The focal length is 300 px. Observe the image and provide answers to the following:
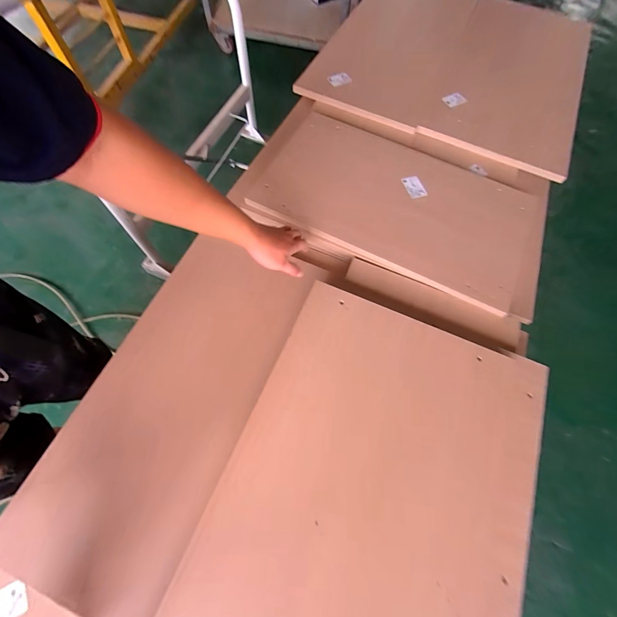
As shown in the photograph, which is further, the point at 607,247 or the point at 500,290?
the point at 607,247

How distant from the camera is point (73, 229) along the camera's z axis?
4.596 ft

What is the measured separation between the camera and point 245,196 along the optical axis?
67.9 cm

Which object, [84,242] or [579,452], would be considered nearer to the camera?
[579,452]

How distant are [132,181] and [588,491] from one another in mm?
1640

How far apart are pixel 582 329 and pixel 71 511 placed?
1.74m

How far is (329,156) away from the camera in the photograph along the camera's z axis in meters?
0.76

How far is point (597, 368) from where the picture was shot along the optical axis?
3.959 feet

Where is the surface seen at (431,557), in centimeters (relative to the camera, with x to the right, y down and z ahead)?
(17.2, 34.8, 42.4)

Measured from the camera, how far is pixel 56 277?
4.406ft

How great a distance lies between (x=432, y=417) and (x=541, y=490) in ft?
3.32

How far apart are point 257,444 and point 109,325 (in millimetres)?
1024

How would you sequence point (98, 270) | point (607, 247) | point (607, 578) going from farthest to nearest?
point (607, 247), point (98, 270), point (607, 578)

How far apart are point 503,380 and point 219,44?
100.06 inches

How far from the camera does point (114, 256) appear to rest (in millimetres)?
1416

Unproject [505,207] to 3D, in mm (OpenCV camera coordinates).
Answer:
(450, -231, 692)

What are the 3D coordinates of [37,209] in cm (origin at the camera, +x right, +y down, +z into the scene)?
(-122.1, -44.8, 136.9)

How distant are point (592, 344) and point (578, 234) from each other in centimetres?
70.8

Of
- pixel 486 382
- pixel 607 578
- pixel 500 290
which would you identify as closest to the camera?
pixel 486 382

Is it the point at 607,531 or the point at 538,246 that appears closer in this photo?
the point at 538,246

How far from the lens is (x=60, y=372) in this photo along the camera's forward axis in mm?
573

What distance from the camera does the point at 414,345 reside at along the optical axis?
21.33 inches

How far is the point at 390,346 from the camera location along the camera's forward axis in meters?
0.55
